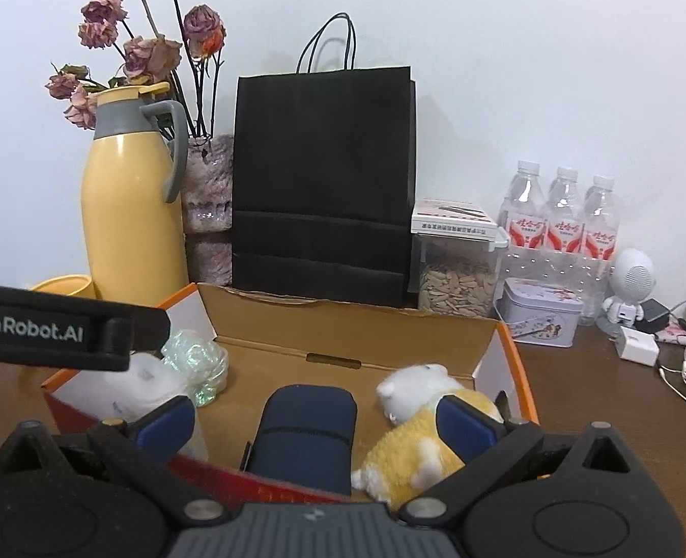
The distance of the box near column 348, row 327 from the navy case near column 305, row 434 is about 14.9 cm.
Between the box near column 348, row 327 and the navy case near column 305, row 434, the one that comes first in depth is the navy case.
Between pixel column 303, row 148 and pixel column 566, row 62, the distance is 42.8 cm.
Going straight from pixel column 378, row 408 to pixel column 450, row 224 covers 21.3 cm.
